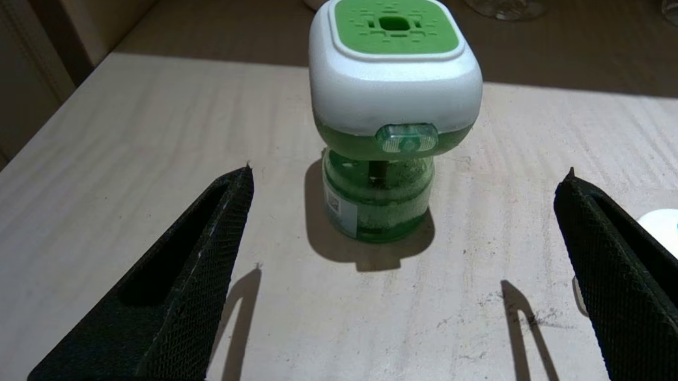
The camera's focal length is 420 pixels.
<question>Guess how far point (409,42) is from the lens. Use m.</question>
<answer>The distance from the camera to point (409,42) is 0.118 metres.</answer>
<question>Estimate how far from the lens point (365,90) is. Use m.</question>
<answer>By my estimate, point (365,90) is 0.111 metres from the camera.</answer>
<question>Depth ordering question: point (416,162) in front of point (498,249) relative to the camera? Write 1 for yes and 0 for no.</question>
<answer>1</answer>
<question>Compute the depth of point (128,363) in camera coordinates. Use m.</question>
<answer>Measured from the camera, point (128,363) is 0.067 metres away.</answer>
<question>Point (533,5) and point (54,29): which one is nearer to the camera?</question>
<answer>Out of point (533,5) and point (54,29), closest to the camera is point (54,29).</answer>
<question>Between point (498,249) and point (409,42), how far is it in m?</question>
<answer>A string stretched from point (409,42) to point (498,249) would measure 0.098 metres.</answer>
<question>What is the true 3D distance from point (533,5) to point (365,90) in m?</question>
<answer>Going straight from point (533,5) to point (365,90) covers 0.248 metres.</answer>
